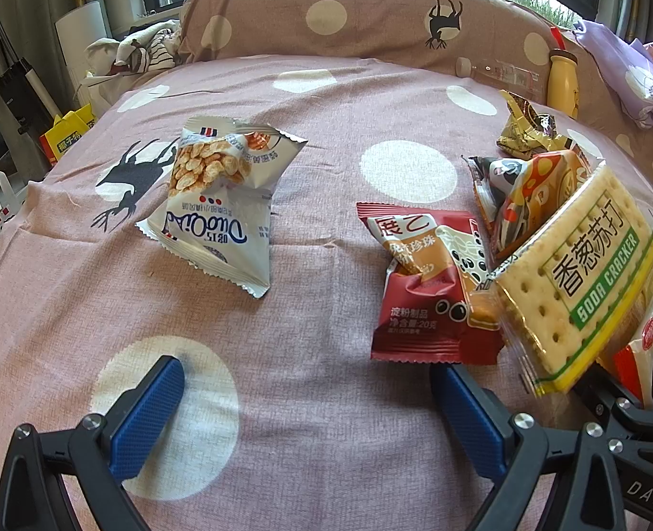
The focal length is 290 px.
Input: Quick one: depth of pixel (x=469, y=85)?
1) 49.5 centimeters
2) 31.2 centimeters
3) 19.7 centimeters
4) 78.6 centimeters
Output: 2
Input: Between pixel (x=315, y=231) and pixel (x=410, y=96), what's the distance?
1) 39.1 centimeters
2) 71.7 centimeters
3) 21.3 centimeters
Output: 3
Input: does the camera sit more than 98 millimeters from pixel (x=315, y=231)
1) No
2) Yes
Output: 2
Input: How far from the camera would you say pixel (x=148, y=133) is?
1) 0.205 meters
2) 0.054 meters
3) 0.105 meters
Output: 1
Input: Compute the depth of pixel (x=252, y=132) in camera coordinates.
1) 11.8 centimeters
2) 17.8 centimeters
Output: 1
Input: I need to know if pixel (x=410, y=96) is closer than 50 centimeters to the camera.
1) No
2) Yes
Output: 2
